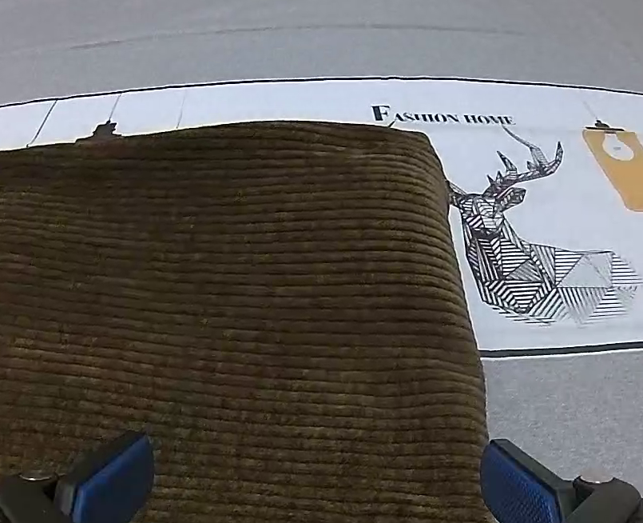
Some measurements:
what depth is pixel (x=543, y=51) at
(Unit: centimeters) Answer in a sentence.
Pixel (x=543, y=51) lies at roughly 62 cm from the camera.

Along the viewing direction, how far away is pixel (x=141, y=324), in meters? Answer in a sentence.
From where the picture was taken, pixel (x=141, y=324) is about 0.28 m away.

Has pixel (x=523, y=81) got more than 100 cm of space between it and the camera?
No

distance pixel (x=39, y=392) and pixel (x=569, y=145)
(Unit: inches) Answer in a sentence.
The distance of pixel (x=39, y=392) from pixel (x=569, y=145) is about 17 in.

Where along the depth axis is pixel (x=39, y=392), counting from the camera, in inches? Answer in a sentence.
In camera coordinates, pixel (x=39, y=392) has a depth of 10 in.

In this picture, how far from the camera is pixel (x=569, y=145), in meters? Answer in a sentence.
Measured from the camera, pixel (x=569, y=145) is 0.48 m away.

